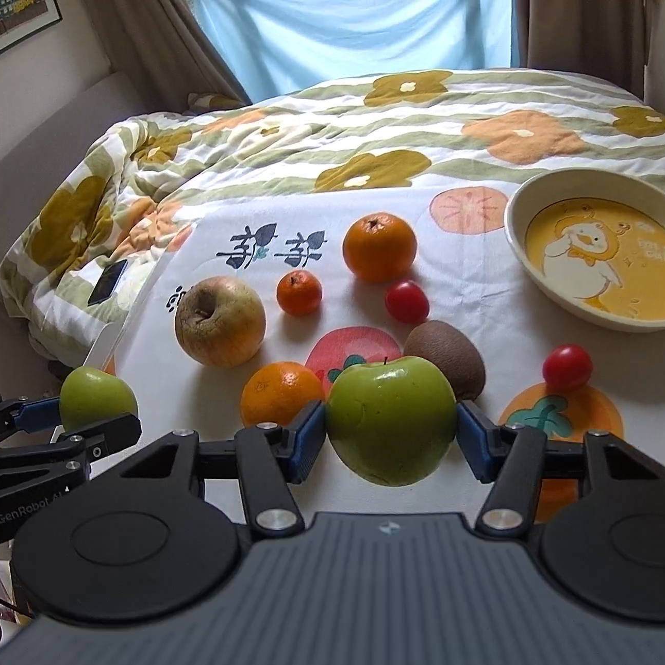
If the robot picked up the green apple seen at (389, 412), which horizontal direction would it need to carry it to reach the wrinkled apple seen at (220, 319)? left
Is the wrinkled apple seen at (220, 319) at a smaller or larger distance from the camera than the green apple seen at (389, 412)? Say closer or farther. farther
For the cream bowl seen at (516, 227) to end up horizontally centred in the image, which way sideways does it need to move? left
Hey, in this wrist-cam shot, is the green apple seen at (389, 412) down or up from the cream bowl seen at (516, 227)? down
